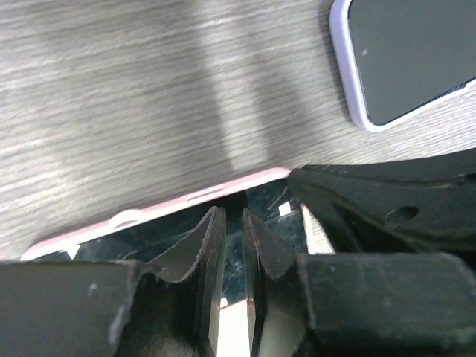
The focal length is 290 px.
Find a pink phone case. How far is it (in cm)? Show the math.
Position in the image: (128, 219)
Edge pixels: (25, 253), (284, 168)
Size in pixels = √((284 − 25)² + (253 − 168)²) = 273 px
Real size ≈ 14.0 cm
Distance = focal length × real size / size in pixels = 290 × 14.0 / 273 = 14.9 cm
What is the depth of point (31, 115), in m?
0.126
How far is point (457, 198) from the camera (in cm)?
7.2
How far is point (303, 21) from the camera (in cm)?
14.2
